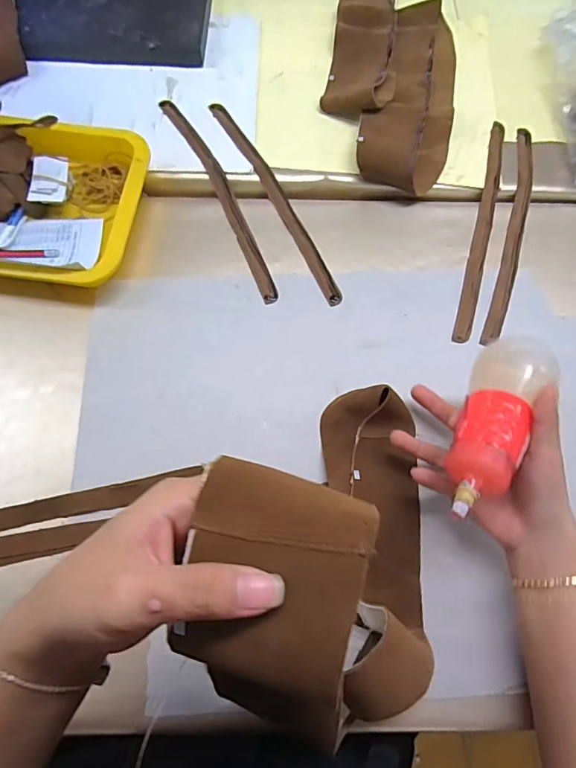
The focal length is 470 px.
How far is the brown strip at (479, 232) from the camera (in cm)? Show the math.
Endpoints: (501, 124), (459, 343)
Actual span ≈ 25.8 cm
Apparent span = √((501 − 459)² + (343 − 124)²) = 223 px
Distance from the camera = focal length × actual span / apparent span = 470 × 25.8 / 223 = 54.4 cm
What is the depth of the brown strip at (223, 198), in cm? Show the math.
Endpoints: (168, 100), (276, 300)
Actual span ≈ 26.7 cm
Apparent span = √((276 − 168)² + (300 − 100)²) = 227 px
Distance from the camera = focal length × actual span / apparent span = 470 × 26.7 / 227 = 55.3 cm
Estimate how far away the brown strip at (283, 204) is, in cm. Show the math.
Endpoints: (217, 104), (340, 303)
Actual span ≈ 27.5 cm
Apparent span = √((340 − 217)² + (303 − 104)²) = 234 px
Distance from the camera = focal length × actual span / apparent span = 470 × 27.5 / 234 = 55.2 cm
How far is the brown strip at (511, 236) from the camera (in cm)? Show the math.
Endpoints: (529, 132), (493, 340)
Actual span ≈ 24.6 cm
Apparent span = √((529 − 493)² + (340 − 132)²) = 211 px
Distance from the camera = focal length × actual span / apparent span = 470 × 24.6 / 211 = 54.8 cm
